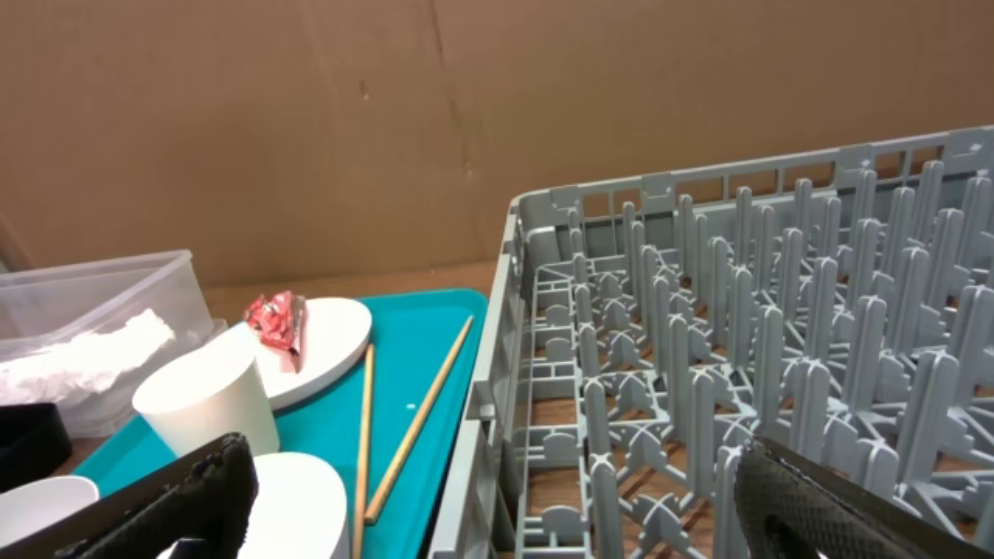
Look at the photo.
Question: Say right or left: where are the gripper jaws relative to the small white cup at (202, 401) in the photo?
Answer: right

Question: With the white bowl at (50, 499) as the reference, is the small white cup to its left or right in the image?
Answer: right

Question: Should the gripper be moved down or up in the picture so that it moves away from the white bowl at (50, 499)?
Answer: up

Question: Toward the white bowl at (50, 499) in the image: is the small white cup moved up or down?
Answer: down

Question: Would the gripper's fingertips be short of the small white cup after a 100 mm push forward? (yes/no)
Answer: yes

